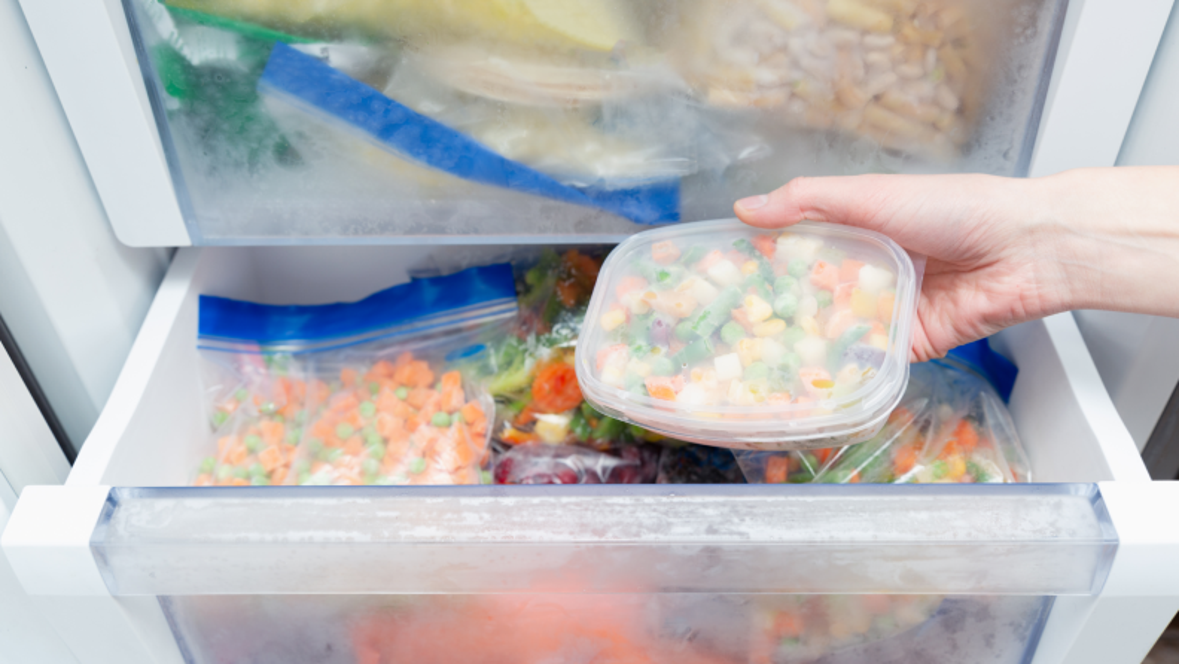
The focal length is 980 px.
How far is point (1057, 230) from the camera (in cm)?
45.9
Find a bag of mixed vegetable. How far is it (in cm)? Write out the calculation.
Pixel: (916, 439)
Edge pixels: (746, 475), (1011, 422)
Apparent size = √((1011 − 746)² + (475 − 422)²) = 270 px
Actual size ≈ 14.1 cm
Depth = focal length × actual size / apparent size = 980 × 14.1 / 270 = 51.2 cm
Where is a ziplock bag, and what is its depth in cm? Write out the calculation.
Pixel: (430, 142)
Edge pixels: (258, 82), (678, 219)
Apparent size = √((678 − 258)² + (219 − 82)²) = 442 px
Actual size ≈ 21.0 cm
Depth = focal length × actual size / apparent size = 980 × 21.0 / 442 = 46.6 cm
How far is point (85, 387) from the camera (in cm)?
49.1
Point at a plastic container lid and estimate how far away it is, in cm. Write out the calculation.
Pixel: (752, 335)
Edge pixels: (579, 341), (910, 329)
Apparent size = √((910 − 579)² + (341 − 329)²) = 331 px
Actual size ≈ 14.5 cm
Depth = focal length × actual size / apparent size = 980 × 14.5 / 331 = 42.9 cm
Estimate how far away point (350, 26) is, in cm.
44.0
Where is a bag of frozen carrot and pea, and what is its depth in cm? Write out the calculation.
Pixel: (353, 383)
Edge pixels: (210, 413), (505, 332)
Apparent size = √((505 − 210)² + (413 − 332)²) = 306 px
Actual size ≈ 17.9 cm
Depth = focal length × actual size / apparent size = 980 × 17.9 / 306 = 57.3 cm
